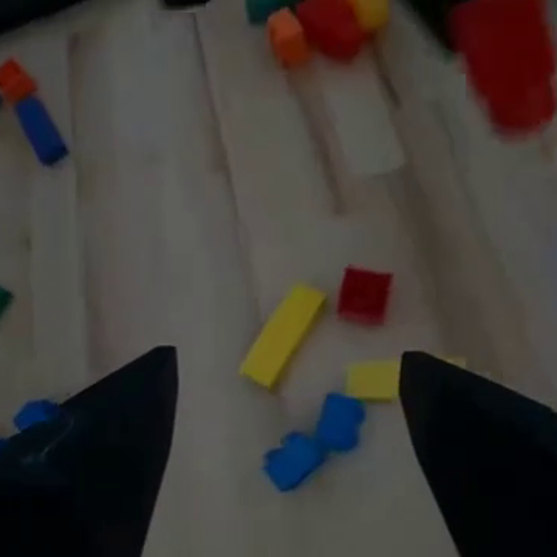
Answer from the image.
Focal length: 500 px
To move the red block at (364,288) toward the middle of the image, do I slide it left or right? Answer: left
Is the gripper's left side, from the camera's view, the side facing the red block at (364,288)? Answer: no
